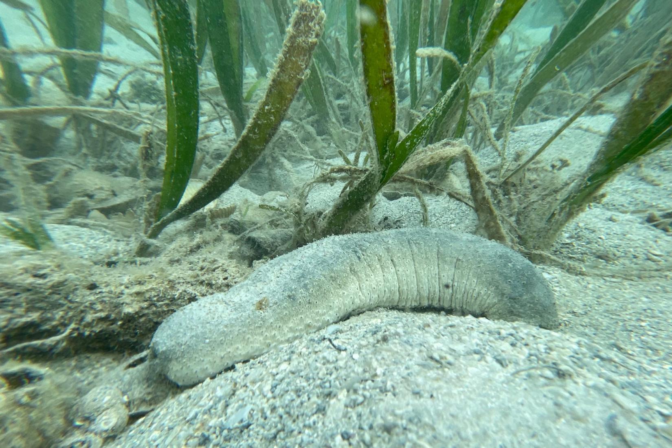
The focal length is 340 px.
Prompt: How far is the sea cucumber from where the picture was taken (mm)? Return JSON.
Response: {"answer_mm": 171}

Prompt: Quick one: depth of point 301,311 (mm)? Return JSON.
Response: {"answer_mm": 159}

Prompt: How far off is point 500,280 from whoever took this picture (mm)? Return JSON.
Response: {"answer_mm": 171}

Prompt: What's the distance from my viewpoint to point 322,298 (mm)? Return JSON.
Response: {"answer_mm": 164}

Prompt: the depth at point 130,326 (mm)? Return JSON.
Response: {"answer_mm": 156}

